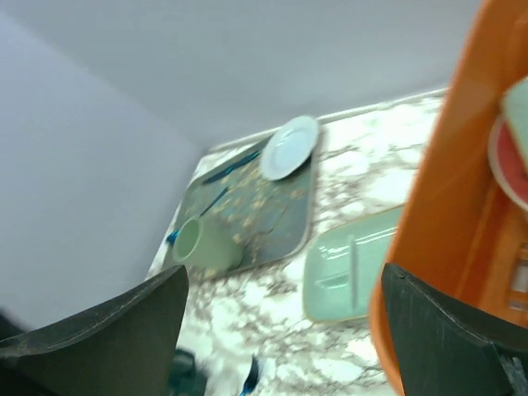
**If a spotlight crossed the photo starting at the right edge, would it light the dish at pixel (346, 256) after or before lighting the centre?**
before

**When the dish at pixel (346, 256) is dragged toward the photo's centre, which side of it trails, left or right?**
right

